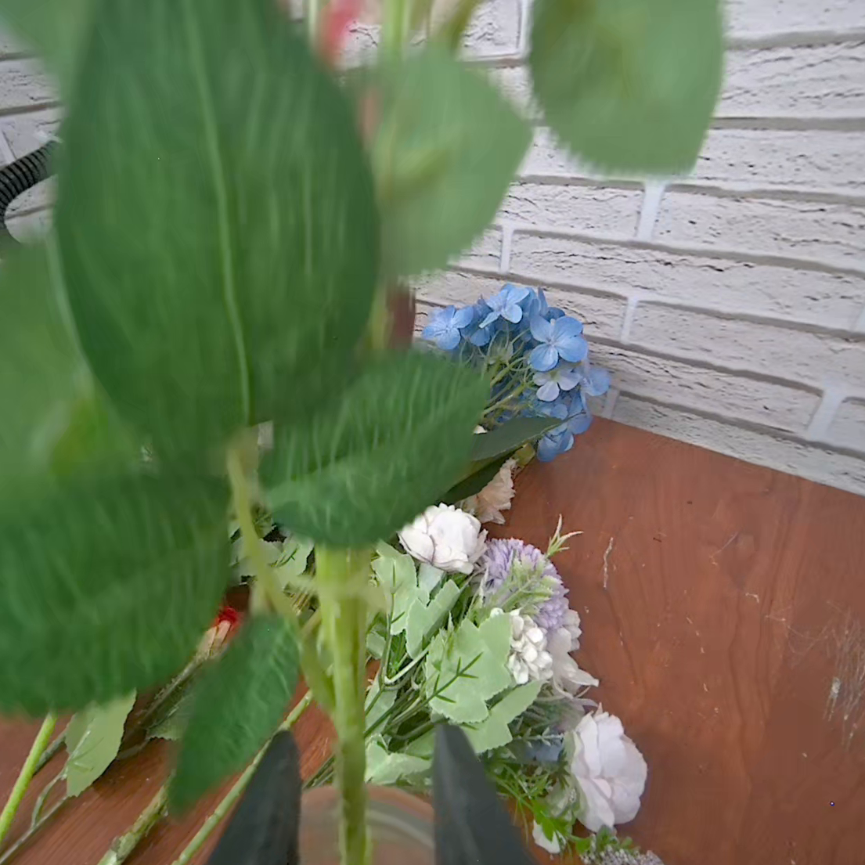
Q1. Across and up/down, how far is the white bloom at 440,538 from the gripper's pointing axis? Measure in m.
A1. It's 0.046 m to the right and 0.088 m down.

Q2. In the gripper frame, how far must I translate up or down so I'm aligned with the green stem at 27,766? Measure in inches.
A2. The TCP, moving up or down in the gripper frame to center on the green stem at 27,766, needs to go 7.8 in down.

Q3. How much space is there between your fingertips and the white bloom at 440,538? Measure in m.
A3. Roughly 0.214 m.

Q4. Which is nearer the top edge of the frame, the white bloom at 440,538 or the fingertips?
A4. The white bloom at 440,538 is closer to the top edge than the fingertips.

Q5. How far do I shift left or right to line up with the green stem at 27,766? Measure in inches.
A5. It's 7.5 in to the left.

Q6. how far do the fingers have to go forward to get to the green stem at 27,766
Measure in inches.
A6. 5.3 in or so.

